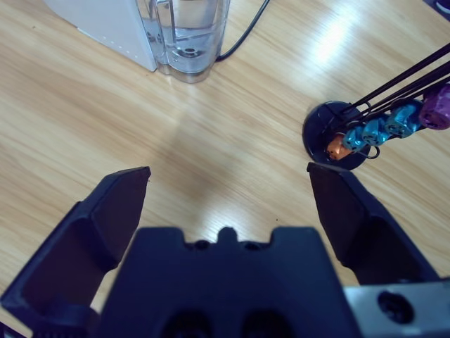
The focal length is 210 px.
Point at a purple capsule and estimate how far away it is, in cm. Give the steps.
Position in the image: (434, 113)
Endpoints: (434, 91), (434, 129)
Size in pixels = 129 − 91 = 38 px
Real size ≈ 3.0 cm
Depth = focal length × real size ÷ size in pixels = 210 × 3.0 ÷ 38 = 16.6 cm
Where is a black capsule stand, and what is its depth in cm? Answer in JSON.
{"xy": [333, 117], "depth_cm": 31.7}
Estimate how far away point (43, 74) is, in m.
0.276
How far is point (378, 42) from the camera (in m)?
0.354
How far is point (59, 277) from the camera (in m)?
0.064
